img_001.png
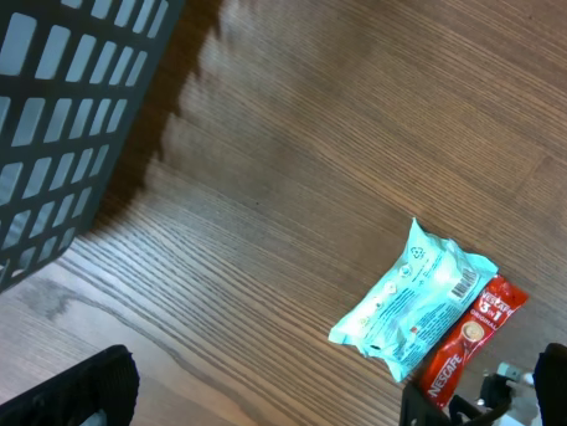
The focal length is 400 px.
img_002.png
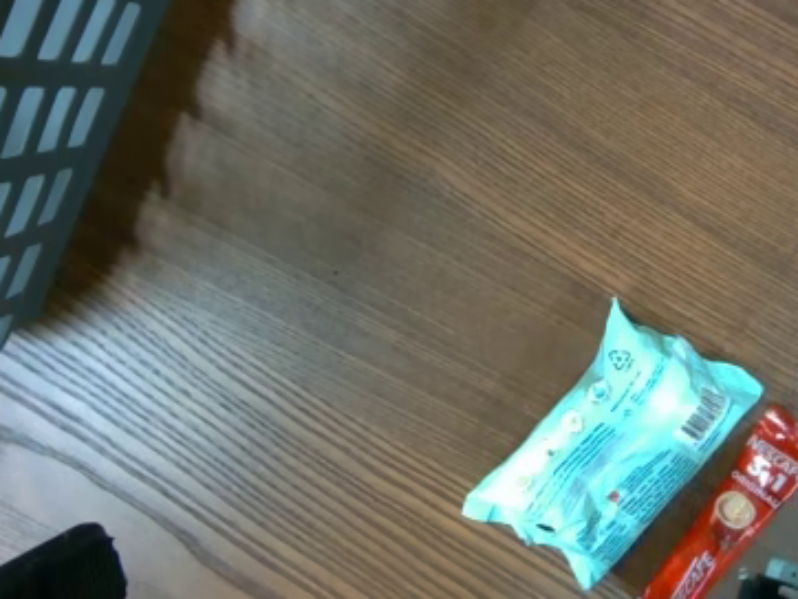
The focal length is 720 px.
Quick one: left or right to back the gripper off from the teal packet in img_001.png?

Left.

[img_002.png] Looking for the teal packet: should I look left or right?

Right.

